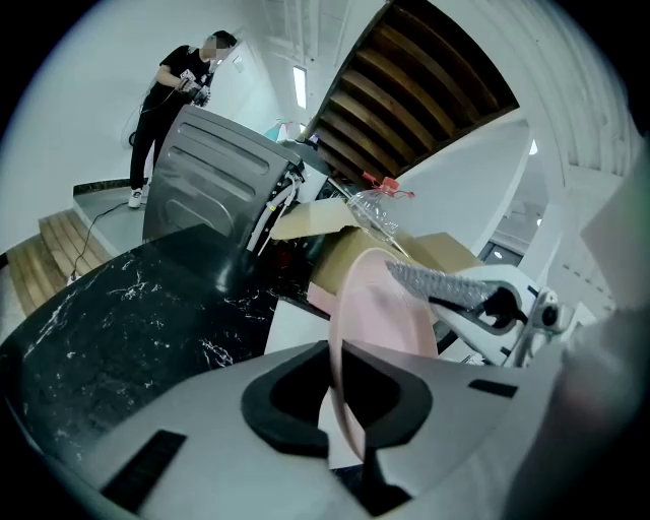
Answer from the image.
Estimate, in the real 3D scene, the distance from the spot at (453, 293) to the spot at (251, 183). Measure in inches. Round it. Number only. 22
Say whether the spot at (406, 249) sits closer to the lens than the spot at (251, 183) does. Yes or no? No.
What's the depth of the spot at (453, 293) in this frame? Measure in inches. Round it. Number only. 4
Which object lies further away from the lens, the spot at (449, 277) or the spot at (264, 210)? spot at (264, 210)
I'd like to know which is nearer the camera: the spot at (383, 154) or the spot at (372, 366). spot at (372, 366)
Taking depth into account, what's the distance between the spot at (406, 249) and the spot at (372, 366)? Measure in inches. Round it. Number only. 40
